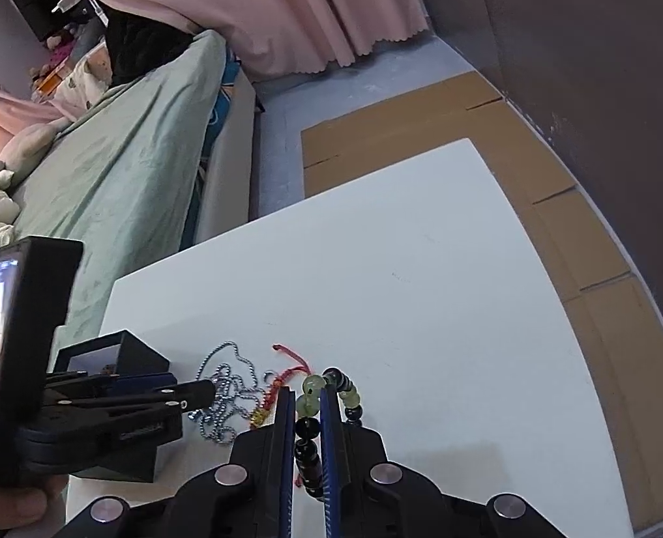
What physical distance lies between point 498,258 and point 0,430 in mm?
304

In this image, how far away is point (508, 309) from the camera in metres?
0.242

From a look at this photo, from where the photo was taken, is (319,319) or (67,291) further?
(319,319)

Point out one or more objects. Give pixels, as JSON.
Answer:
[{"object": "bead bracelet", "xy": [306, 441]}]

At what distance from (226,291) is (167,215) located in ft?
1.206

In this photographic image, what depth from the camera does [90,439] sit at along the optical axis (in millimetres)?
133

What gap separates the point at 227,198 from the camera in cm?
92.2

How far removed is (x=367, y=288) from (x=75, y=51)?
7.656 feet

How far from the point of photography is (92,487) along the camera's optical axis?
0.906 ft

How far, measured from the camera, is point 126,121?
96.0 cm

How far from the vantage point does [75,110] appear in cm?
152.3

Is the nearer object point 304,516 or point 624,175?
point 304,516

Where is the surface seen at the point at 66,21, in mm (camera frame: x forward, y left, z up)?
(1652, 1527, 1528)

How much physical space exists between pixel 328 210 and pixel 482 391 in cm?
21.9

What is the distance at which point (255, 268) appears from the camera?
0.366m

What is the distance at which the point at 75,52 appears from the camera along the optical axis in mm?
1632

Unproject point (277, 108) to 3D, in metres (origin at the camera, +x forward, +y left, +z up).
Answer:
(1.623, 0.223, 0.696)

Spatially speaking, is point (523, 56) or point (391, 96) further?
point (391, 96)
